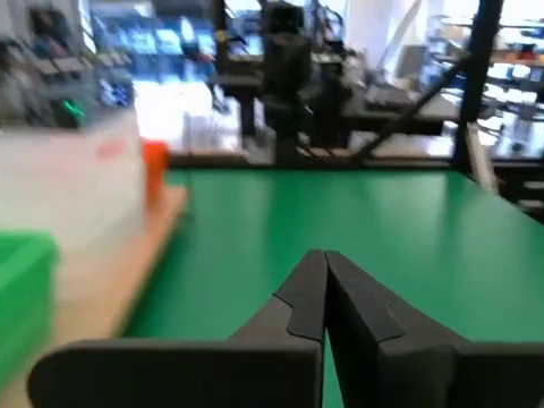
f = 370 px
[INFO] sensor-to-surface at (x=232, y=50) distance: 1129 millimetres.
[INFO] the surface at (x=92, y=175) distance to camera: 284 millimetres.
[INFO] line length the surface at (x=232, y=50) to the surface at (x=92, y=175): 956 millimetres.
